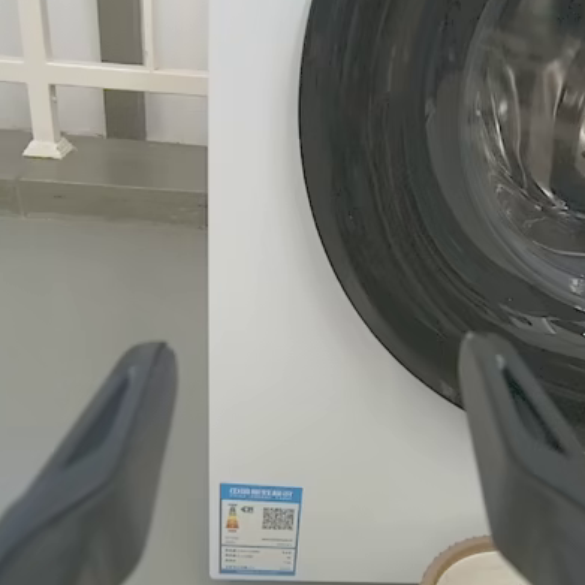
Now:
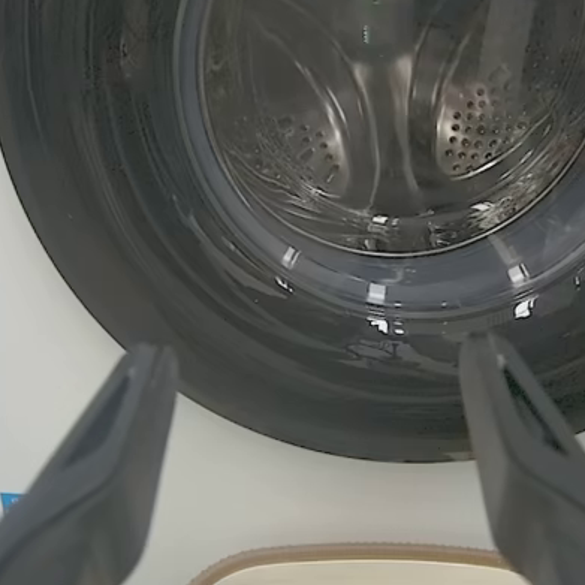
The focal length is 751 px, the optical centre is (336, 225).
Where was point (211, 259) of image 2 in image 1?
[467, 262]
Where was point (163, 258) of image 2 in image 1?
[428, 260]
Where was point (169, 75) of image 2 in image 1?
[451, 86]
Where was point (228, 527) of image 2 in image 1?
[430, 519]
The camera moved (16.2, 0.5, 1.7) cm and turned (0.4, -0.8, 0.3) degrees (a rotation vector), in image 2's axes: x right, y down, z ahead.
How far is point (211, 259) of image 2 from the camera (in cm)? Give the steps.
Match in image 1: (467, 262)
Lens distortion: small
With the camera's turn undone = (467, 262) rotated by (-0.4, 0.8, -0.3) degrees = (478, 267)
Shift in x = 478 - 211 = 267 px
Pixels from centre = 478 - 336 = 142 px
Depth = (focal length * move right - pixels from centre * move ahead) / shift = (751 * 16.2 - 142 * 1.7) / 267 = (12166.2 - 241.4) / 267 = 11924.8 / 267 = 44.7 cm
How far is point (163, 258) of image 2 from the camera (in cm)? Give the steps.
Match in image 1: (428, 260)
Lens distortion: small
With the camera's turn undone = (428, 260) rotated by (-0.4, 0.8, -0.3) degrees = (439, 265)
Shift in x = 439 - 163 = 276 px
Pixels from centre = 439 - 336 = 103 px
Depth = (focal length * move right - pixels from centre * move ahead) / shift = (751 * 16.2 - 103 * 1.7) / 276 = (12166.2 - 175.1) / 276 = 11991.1 / 276 = 43.4 cm
